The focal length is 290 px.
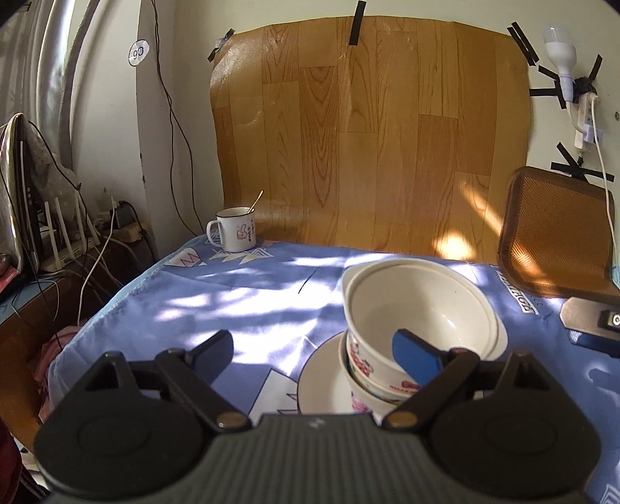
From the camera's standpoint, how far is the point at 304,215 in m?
0.741

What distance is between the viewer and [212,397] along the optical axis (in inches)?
2.68

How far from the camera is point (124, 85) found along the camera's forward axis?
534 mm

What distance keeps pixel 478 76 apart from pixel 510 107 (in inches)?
3.98

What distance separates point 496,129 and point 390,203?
0.324m

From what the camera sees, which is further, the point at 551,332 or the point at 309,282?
the point at 309,282

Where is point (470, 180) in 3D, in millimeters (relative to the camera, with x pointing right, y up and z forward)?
(359, 200, 587)

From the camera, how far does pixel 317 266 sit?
586mm

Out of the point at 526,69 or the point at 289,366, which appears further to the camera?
the point at 526,69

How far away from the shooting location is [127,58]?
49.5 centimetres

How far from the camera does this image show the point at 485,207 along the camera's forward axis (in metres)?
0.603

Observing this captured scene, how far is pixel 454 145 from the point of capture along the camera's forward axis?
56.1 centimetres

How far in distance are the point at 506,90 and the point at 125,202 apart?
39.28 inches

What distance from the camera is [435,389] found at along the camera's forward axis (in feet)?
0.231

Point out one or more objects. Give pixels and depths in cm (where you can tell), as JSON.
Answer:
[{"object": "white plate", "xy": [321, 383], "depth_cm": 27.7}, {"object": "brown woven mat", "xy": [558, 228], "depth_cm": 51.5}, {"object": "spoon", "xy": [255, 201]}, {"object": "wood-pattern sheet", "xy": [368, 135], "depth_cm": 61.1}, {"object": "blue tablecloth", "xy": [232, 302], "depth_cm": 46.4}]

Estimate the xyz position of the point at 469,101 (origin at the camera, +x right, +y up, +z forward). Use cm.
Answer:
(33.7, 36.6, 49.9)

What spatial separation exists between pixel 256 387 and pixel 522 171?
692 millimetres

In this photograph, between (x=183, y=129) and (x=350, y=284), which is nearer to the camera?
(x=350, y=284)
